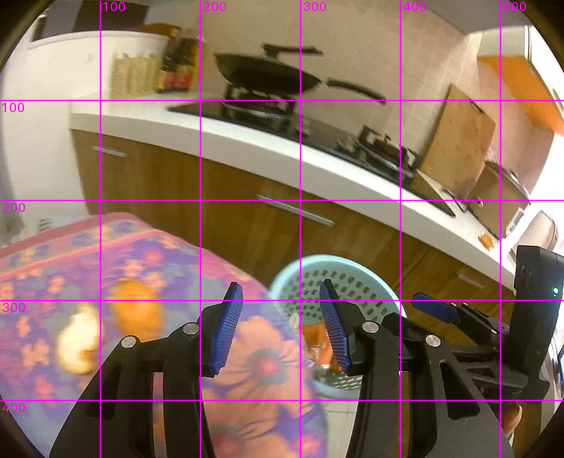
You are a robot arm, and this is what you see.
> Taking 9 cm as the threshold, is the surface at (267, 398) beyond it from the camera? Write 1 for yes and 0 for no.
1
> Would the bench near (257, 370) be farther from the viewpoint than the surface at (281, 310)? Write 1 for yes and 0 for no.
0
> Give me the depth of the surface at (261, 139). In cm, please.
Around 34.5 cm.
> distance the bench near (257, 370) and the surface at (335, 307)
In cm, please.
Around 13.6 cm.
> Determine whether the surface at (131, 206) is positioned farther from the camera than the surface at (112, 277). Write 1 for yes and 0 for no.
1
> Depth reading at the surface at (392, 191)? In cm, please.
Around 35.4 cm.
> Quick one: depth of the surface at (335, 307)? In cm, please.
Around 9.2 cm.
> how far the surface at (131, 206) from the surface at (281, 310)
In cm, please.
Around 48.8 cm.
